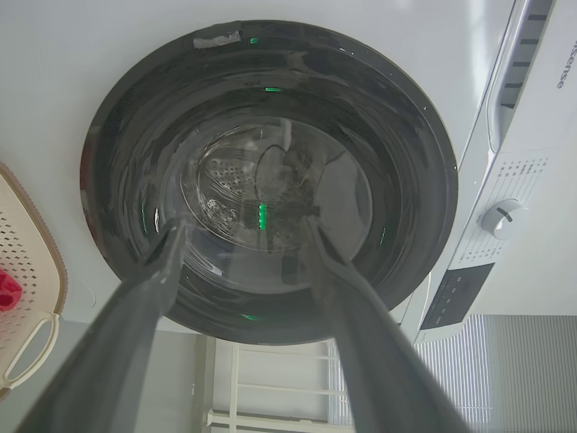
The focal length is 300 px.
How much greater is the camera distance to pixel (409, 303) than to pixel (49, 20)?
A) 7.6 in
B) 12.9 in
C) 2.7 in
D) 4.5 in
-> B
How much more remote from the camera is pixel (198, 251) than pixel (286, 61)?
A) 7.4 in
B) 12.8 in
C) 4.3 in
-> A
Can you tell how much farther the camera is from pixel (525, 98) than from pixel (319, 32)?
A) 3.3 in
B) 1.2 in
C) 1.9 in
-> A
Is pixel (306, 142) nearer than 22 in to the camera or not?
A) No
B) Yes
-> B
What's the length of the vector from pixel (409, 303) to pixel (319, 32)?
A) 20.5 in
B) 9.4 in
C) 44.7 in
-> A
